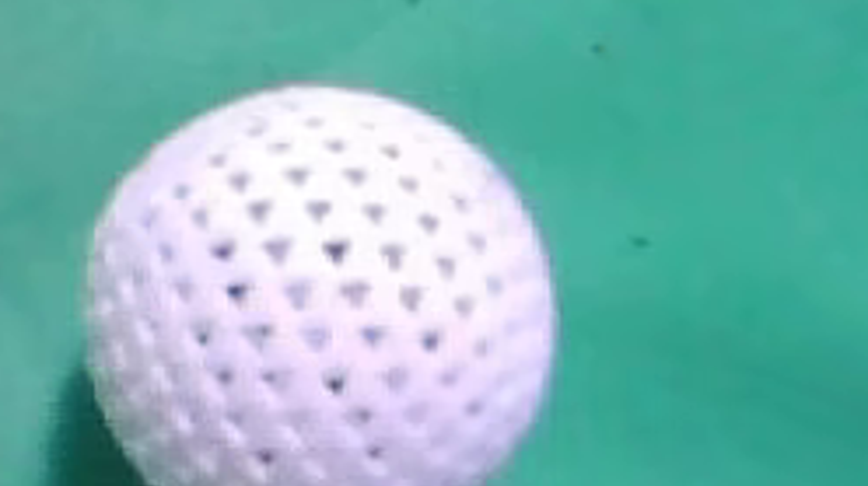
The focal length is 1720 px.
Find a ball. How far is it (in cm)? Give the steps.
Location: (320, 319)
Edges: (85, 319), (558, 319)
Apparent span = 558 - 85 = 473 px
Physical span ≈ 3.8 cm
Distance from the camera = focal length * physical span / apparent span = 1720 * 3.8 / 473 = 13.8 cm
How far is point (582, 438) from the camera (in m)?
0.172
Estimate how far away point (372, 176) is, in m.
0.133
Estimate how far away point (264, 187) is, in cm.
13.1
